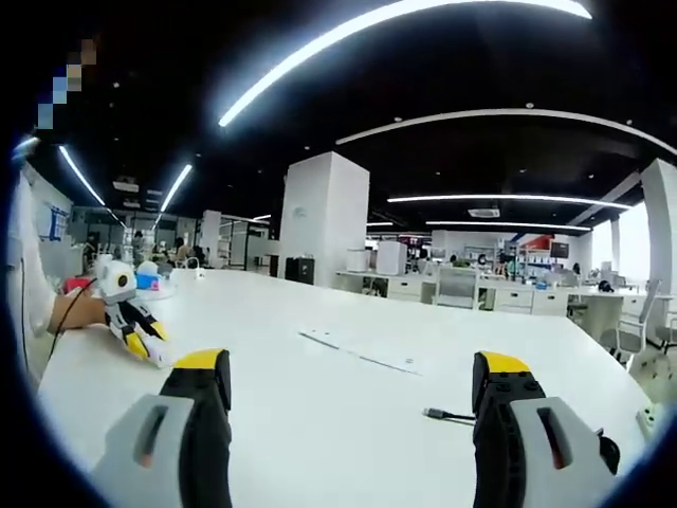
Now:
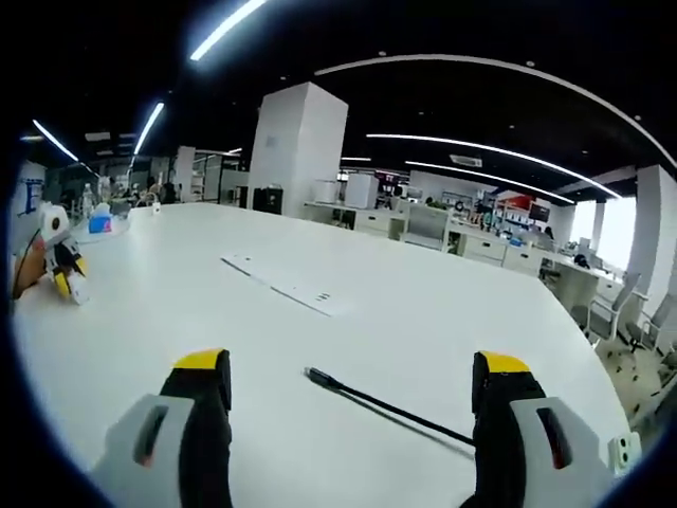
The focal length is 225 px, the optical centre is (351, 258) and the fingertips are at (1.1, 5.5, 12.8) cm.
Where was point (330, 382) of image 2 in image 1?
[444, 415]
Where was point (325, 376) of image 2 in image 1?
[440, 411]
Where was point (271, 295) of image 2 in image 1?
[357, 363]
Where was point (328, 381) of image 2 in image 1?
[443, 414]
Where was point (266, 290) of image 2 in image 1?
[353, 359]
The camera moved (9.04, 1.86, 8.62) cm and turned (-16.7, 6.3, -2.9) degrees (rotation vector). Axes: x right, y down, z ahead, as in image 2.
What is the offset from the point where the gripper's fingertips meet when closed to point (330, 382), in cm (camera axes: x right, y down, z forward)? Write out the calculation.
Match in image 1: (444, 415)
Lens distortion: too large to triangulate
Estimated depth ≈ 15.9 cm
Right of the camera ≈ -1.7 cm
Down from the camera ≈ 9.9 cm
Offset = (right, down, depth) - fingertips = (-1.7, 9.9, 15.9) - (1.1, 5.5, 12.8) = (-2.8, 4.4, 3.1) cm
Between the fingers? no
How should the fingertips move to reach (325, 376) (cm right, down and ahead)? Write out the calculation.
Match in image 1: (440, 411)
Lens distortion: too large to triangulate
Estimated depth ≈ 16.2 cm
Right of the camera ≈ -2.1 cm
Down from the camera ≈ 9.5 cm
Offset = (right, down, depth) - fingertips = (-2.1, 9.5, 16.2) - (1.1, 5.5, 12.8) = (-3.2, 4.0, 3.4) cm
Between the fingers? no
